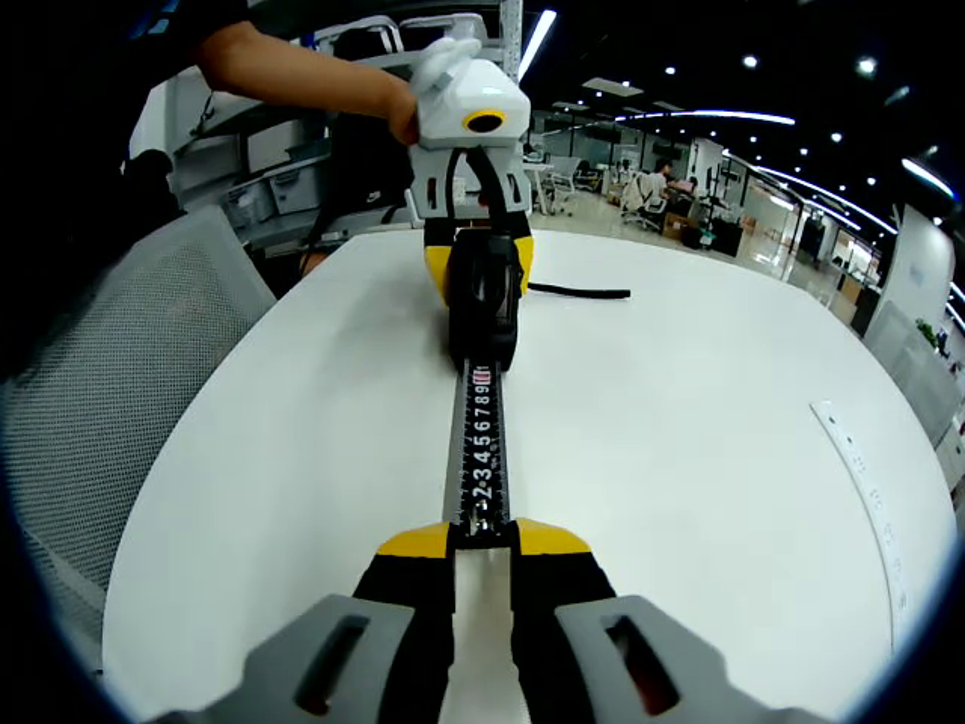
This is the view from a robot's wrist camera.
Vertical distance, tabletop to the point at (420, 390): 0.000 m
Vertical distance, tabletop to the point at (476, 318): 0.045 m
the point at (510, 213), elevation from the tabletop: 0.093 m
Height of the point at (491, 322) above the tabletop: 0.044 m
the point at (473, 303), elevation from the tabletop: 0.054 m
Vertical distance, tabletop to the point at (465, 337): 0.031 m
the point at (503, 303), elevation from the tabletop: 0.054 m
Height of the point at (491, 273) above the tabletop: 0.070 m
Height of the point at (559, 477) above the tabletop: 0.000 m
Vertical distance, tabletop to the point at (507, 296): 0.058 m
